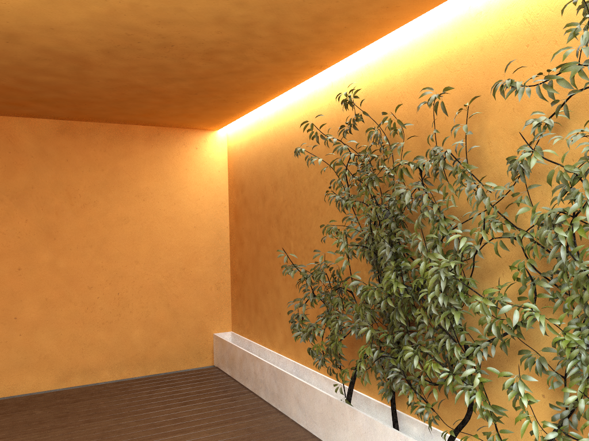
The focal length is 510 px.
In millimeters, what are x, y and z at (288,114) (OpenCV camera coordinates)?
(-60, -1052, 5055)

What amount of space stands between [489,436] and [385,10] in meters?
2.46

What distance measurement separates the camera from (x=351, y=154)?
3714 mm

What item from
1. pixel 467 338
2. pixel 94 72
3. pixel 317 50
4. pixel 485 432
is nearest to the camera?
pixel 485 432

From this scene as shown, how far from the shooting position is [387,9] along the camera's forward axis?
3048mm

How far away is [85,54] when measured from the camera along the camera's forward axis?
367 cm

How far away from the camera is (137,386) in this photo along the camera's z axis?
563cm

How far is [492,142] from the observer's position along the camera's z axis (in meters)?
2.83

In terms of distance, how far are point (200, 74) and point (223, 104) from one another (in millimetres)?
1017

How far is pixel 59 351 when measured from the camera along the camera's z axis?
5663mm

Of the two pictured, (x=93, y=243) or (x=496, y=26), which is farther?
(x=93, y=243)

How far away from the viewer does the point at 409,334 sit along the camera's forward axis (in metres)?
3.25

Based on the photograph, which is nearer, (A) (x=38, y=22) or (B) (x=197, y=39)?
(A) (x=38, y=22)

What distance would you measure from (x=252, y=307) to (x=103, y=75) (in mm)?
3034

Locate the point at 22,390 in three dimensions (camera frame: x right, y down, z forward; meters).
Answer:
(-2.93, 1.83, 5.49)

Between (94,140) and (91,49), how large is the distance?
98.1 inches

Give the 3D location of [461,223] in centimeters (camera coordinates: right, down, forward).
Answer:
(95, 2, 290)

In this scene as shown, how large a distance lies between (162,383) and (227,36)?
3970mm

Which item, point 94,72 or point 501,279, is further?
point 94,72

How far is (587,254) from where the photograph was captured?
2.10 meters

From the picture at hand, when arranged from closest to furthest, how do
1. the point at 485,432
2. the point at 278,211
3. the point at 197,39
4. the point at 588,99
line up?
1. the point at 588,99
2. the point at 485,432
3. the point at 197,39
4. the point at 278,211

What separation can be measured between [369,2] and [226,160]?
3.94 m

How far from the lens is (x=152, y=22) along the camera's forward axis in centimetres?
315
